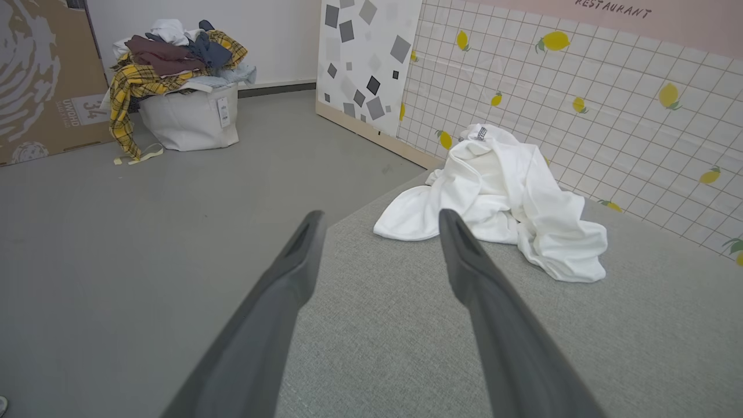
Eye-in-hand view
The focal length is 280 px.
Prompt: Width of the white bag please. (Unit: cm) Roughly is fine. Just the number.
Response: 22

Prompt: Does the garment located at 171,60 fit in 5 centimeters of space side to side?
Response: nope

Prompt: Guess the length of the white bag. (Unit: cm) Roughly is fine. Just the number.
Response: 34

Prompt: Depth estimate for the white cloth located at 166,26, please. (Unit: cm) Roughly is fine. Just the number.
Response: 93

